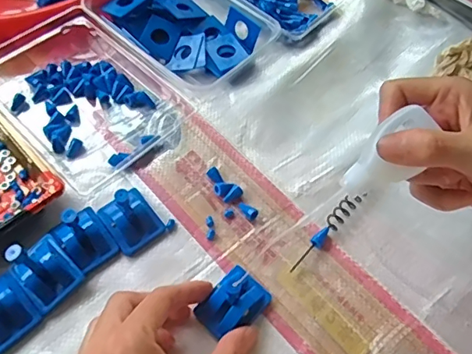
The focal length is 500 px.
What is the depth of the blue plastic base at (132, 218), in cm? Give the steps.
Opposite edges: (115, 192), (151, 243)
Actual span ≈ 4.6 cm
Span in pixels = √((151 − 115)² + (243 − 192)²) = 62 px
Distance = focal length × actual span / span in pixels = 500 × 4.6 / 62 = 37.1 cm
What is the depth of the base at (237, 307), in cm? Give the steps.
Opposite edges: (256, 280), (207, 331)
Actual span ≈ 4.7 cm
Span in pixels = √((256 − 207)² + (331 − 280)²) = 71 px
Distance = focal length × actual span / span in pixels = 500 × 4.7 / 71 = 33.1 cm
